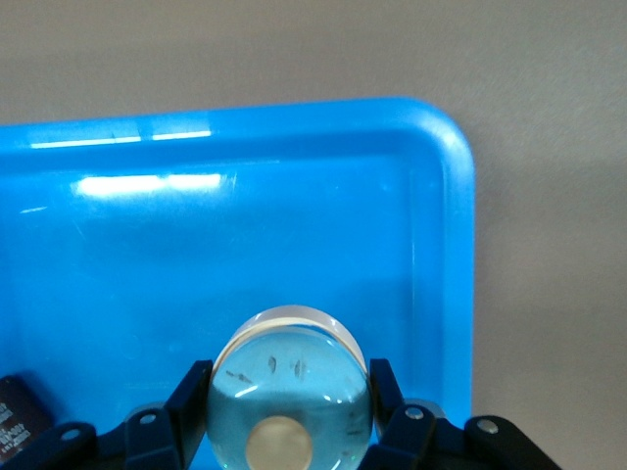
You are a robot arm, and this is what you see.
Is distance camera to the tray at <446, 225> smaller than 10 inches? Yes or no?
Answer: Yes
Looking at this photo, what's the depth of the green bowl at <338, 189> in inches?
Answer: No green bowl in view
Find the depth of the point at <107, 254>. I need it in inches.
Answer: 8.9
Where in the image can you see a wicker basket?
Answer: Not in frame
